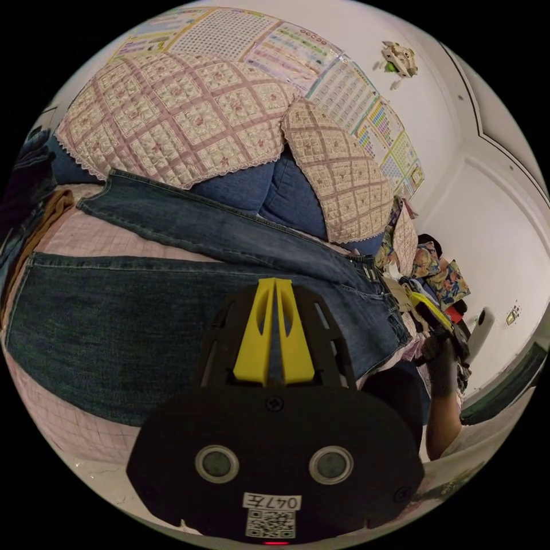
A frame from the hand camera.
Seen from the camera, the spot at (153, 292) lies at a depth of 315mm.
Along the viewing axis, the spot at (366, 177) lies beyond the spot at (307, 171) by 201mm.
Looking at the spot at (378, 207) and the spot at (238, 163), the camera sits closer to the spot at (238, 163).
